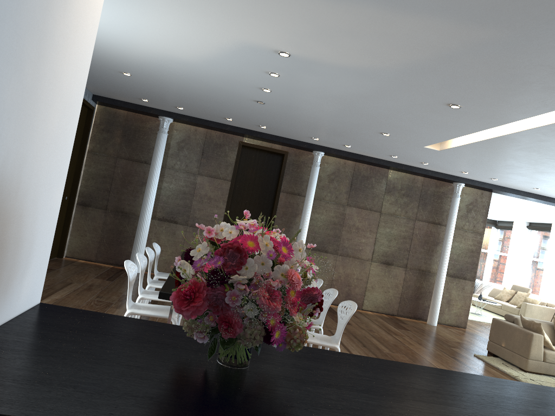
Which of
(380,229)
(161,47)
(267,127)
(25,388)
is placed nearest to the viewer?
(25,388)

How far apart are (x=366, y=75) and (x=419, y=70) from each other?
58 centimetres

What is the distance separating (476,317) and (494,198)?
302 centimetres

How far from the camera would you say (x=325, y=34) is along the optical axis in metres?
3.86

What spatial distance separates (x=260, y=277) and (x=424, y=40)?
2759 mm

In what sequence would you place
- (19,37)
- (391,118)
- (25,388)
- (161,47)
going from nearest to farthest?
1. (25,388)
2. (19,37)
3. (161,47)
4. (391,118)

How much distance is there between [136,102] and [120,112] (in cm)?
75

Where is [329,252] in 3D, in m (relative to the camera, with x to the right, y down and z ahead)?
(1.03, 0.89, 9.58)

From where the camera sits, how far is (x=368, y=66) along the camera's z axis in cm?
437

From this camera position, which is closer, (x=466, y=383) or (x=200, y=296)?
(x=200, y=296)

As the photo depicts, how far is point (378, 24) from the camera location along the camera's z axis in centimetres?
347

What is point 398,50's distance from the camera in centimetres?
388

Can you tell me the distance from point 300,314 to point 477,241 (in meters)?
9.35

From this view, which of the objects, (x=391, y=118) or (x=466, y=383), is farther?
(x=391, y=118)

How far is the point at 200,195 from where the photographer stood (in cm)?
922

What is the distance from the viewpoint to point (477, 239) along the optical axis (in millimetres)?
10010

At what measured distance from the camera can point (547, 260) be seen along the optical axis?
14.3 meters

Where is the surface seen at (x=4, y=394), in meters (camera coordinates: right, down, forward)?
(-0.65, 0.44, 1.14)

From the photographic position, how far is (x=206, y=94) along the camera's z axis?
6781 millimetres

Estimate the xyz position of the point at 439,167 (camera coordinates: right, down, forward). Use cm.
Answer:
(301, -75, 891)

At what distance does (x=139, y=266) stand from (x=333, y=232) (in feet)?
12.4

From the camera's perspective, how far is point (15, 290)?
5.53 feet

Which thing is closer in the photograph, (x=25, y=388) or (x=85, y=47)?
(x=25, y=388)
